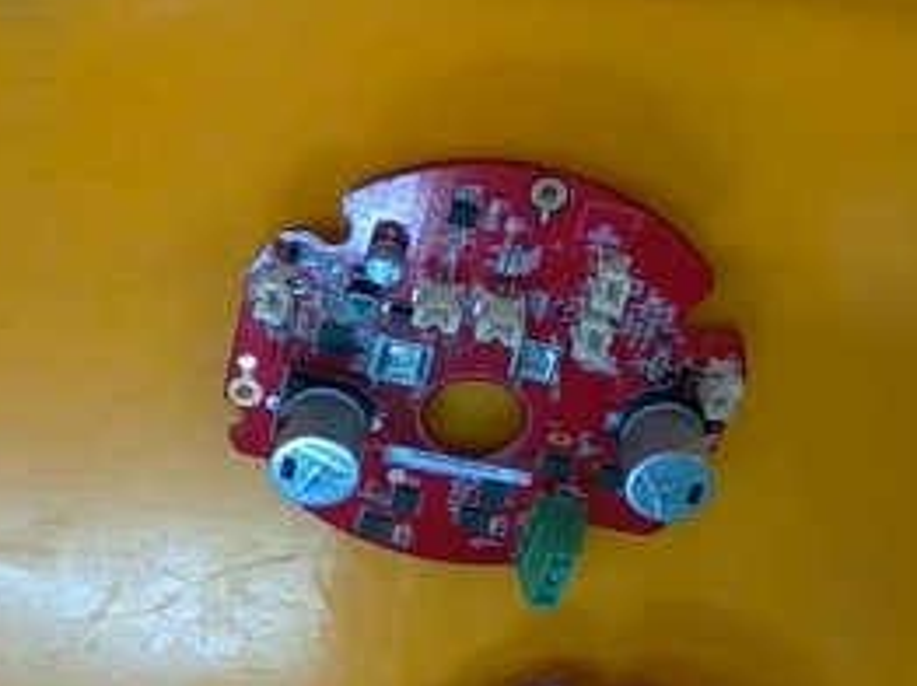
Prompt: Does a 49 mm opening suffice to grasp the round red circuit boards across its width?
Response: no

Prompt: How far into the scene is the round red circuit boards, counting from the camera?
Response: From the viewpoint of this photo, the round red circuit boards is 247 mm away.

